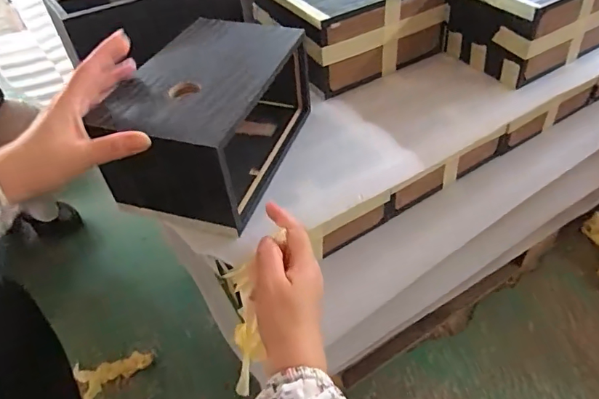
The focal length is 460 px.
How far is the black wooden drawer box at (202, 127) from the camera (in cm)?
48.2
